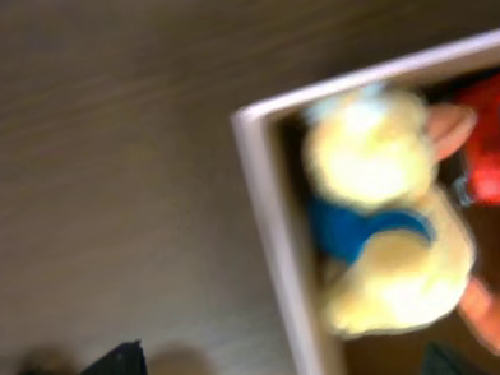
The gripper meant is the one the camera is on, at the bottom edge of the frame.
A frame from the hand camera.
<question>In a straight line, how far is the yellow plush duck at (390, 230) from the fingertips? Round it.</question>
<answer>7 cm</answer>
